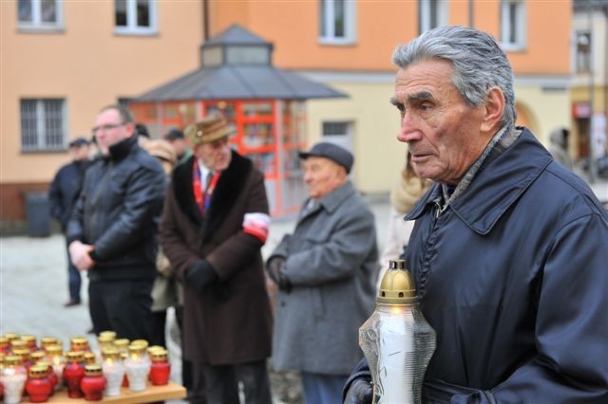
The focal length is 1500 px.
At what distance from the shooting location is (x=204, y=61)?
1111 inches

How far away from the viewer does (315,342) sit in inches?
323

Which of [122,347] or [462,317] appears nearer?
[462,317]

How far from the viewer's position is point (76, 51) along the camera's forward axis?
3265 centimetres

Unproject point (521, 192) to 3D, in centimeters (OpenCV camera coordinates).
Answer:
(47, -2, 322)

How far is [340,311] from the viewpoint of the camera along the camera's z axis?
822 cm

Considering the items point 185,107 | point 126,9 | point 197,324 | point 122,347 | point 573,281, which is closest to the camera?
point 573,281

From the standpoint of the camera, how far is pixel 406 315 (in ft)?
10.6

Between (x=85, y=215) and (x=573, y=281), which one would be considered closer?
(x=573, y=281)

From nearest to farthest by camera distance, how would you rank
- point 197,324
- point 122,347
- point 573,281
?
1. point 573,281
2. point 122,347
3. point 197,324

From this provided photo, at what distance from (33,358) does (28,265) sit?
16.2 meters

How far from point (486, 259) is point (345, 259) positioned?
486 cm

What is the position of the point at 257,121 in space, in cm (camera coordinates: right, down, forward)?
(-93, -162, 3041)

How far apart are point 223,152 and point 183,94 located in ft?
55.9

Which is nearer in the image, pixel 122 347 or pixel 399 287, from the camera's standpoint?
pixel 399 287

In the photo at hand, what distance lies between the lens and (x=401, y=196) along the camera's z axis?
328 inches

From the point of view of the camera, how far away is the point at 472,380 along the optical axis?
3.28 meters

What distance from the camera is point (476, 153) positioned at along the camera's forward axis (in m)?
3.37

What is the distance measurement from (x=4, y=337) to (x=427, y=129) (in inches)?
195

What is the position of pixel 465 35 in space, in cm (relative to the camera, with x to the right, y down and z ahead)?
(35, -36, 328)

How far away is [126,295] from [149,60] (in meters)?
25.3

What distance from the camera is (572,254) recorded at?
301 cm

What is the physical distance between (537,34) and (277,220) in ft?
50.9
